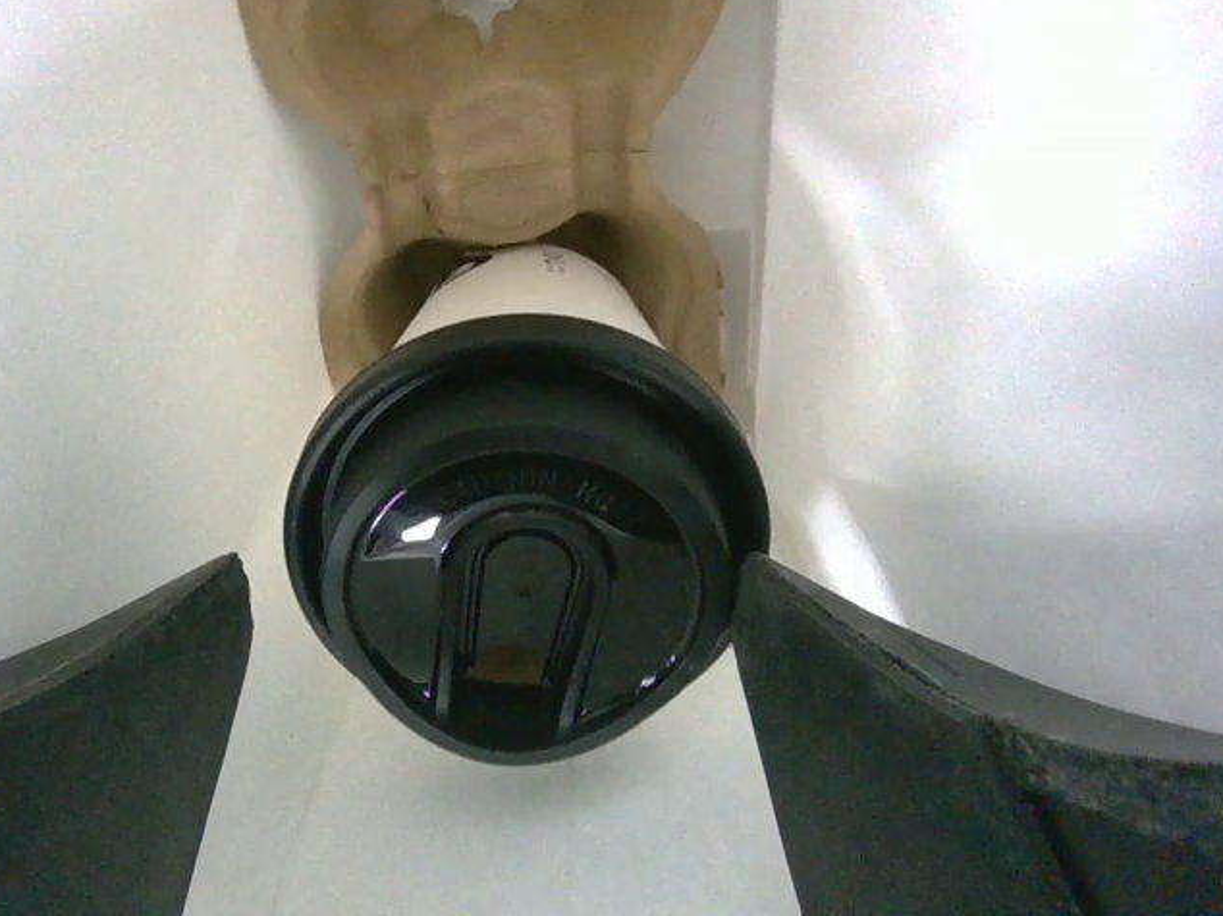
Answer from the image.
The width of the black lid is 7.6 centimeters.
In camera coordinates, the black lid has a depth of 13.2 centimeters.
